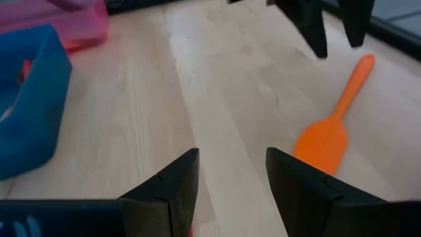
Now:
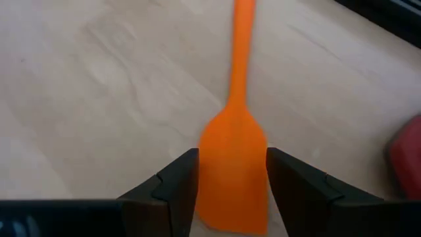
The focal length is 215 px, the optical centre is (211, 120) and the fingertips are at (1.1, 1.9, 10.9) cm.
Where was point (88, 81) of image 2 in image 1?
[255, 91]
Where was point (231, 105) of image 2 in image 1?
[332, 118]
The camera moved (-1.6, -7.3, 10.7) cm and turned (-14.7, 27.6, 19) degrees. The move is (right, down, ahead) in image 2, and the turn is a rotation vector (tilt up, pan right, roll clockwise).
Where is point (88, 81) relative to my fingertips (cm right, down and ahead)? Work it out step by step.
Match in image 1: (255, 91)
Lens distortion: small
With the camera's turn undone = (255, 91) rotated by (14.7, -27.6, -19) degrees = (126, 33)
Shift in y = 33 − 81 = -48 px
Pixels from centre = 33 − 120 = -87 px
Depth = (focal length × move down − pixels from centre × move ahead) / shift = (215 × (-7.3) − (-87) × 10.7) / (-48) = (-1569.5 − (-930.9)) / (-48) = -638.6 / (-48) = 13.3 cm
Right of the camera = (x − centre x) × depth / focal length = (88 − 211) × 13.3 / 215 = -7.6 cm
Down from the camera = (y − centre y) × depth / focal length = (81 − 120) × 13.3 / 215 = -2.4 cm
From the fingertips = (right, down, depth) − fingertips = (-7.6, -2.4, 13.3) − (1.1, 1.9, 10.9) = (-8.7, -4.3, 2.4) cm
Would the fingertips close on that exact spot? no
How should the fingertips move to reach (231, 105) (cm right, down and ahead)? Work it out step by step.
Match in image 1: (332, 118)
Lens distortion: small
With the camera's turn undone = (332, 118) rotated by (14.7, -27.6, -19) degrees = (206, 45)
Shift in y = 45 − 105 = -60 px
Pixels from centre = 45 − 120 = -75 px
Depth = (focal length × move down − pixels from centre × move ahead) / shift = (215 × (-7.3) − (-75) × 10.7) / (-60) = (-1569.5 − (-802.5)) / (-60) = -767 / (-60) = 12.8 cm
Right of the camera = (x − centre x) × depth / focal length = (231 − 211) × 12.8 / 215 = 1.2 cm
Down from the camera = (y − centre y) × depth / focal length = (105 − 120) × 12.8 / 215 = -0.9 cm
From the fingertips = (right, down, depth) − fingertips = (1.2, -0.9, 12.8) − (1.1, 1.9, 10.9) = (0.1, -2.8, 1.9) cm
Would the fingertips close on that exact spot? no
